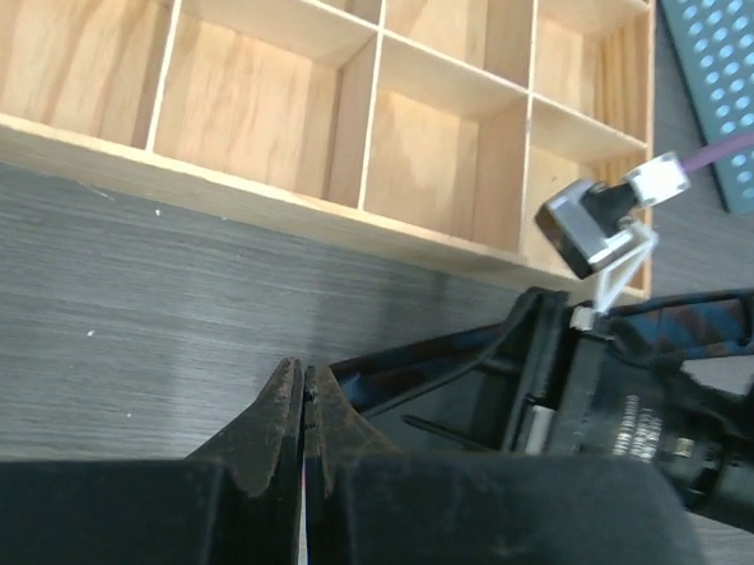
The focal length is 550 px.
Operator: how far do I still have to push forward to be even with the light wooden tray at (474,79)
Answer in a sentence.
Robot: Ignoring sideways offset, the light wooden tray is ahead of the fingertips along the gripper's axis by 9.5 inches.
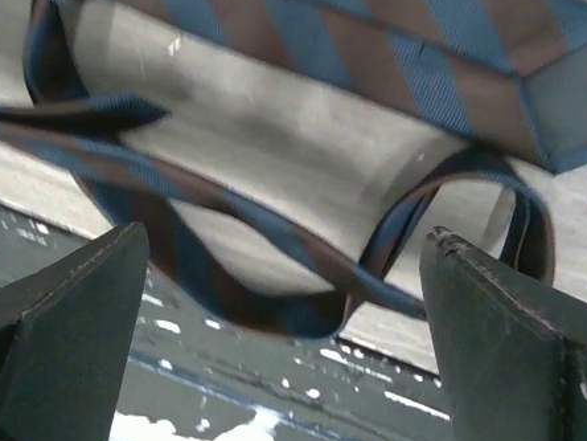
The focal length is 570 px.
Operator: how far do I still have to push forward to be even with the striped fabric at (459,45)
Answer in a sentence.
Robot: Ignoring sideways offset, the striped fabric is ahead of the fingertips along the gripper's axis by 4.3 inches.
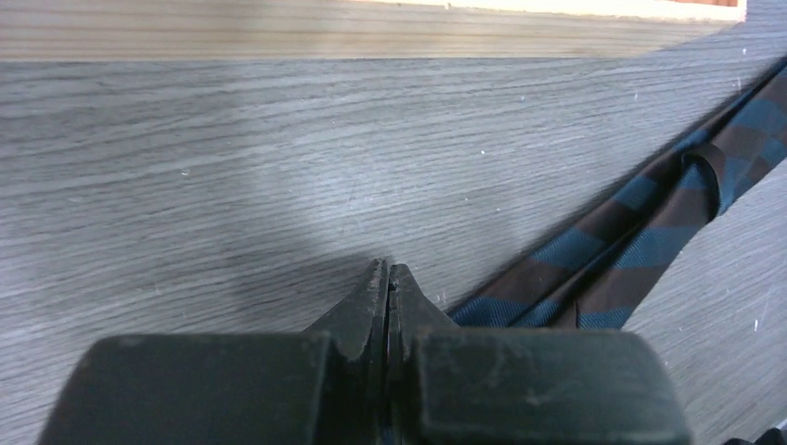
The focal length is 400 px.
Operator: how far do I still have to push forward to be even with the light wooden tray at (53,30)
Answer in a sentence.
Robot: Ignoring sideways offset, the light wooden tray is ahead of the fingertips along the gripper's axis by 0.3 inches.
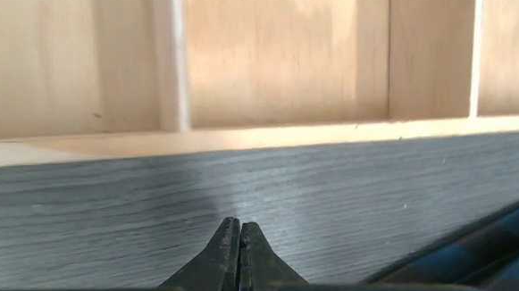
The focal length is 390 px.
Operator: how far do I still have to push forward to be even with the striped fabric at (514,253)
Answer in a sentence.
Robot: Ignoring sideways offset, the striped fabric is ahead of the fingertips along the gripper's axis by 1.1 inches.
